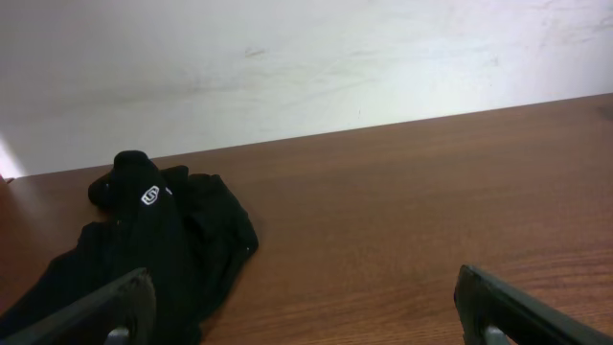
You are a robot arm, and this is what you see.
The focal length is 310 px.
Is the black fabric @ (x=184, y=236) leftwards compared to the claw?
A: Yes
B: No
A: Yes
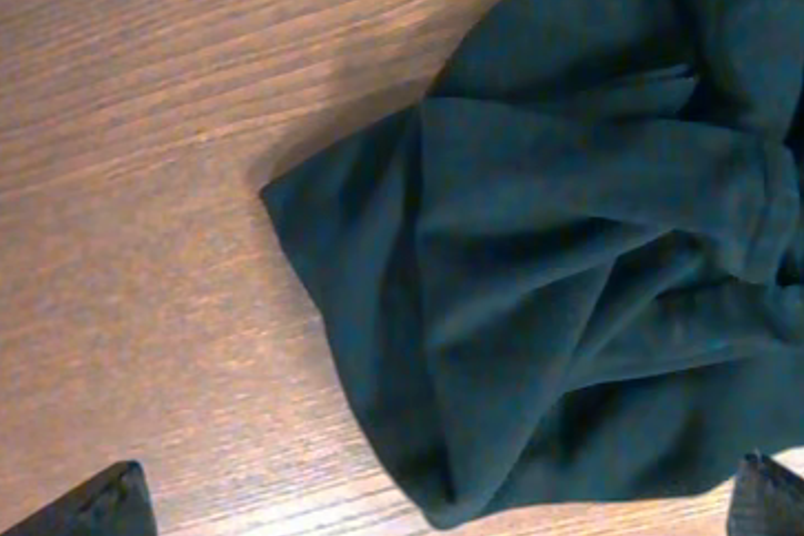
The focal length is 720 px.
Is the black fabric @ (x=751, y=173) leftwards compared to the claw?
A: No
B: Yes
A: No
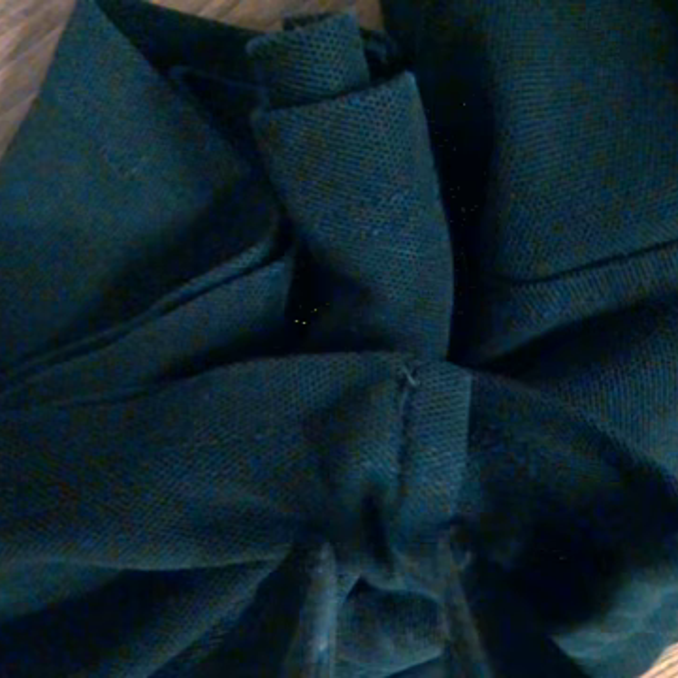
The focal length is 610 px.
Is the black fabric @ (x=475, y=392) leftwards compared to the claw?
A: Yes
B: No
B: No
